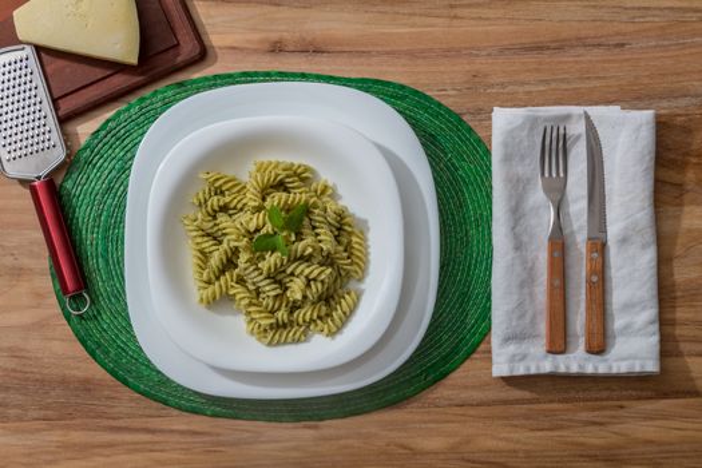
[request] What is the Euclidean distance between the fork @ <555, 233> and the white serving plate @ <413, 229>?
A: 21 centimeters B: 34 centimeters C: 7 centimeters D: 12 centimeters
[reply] D: 12 centimeters
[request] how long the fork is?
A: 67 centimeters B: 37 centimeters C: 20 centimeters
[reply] C: 20 centimeters
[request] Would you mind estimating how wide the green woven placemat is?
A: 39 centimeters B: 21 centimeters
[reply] A: 39 centimeters
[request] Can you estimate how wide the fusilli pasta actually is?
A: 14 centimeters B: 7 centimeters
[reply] A: 14 centimeters
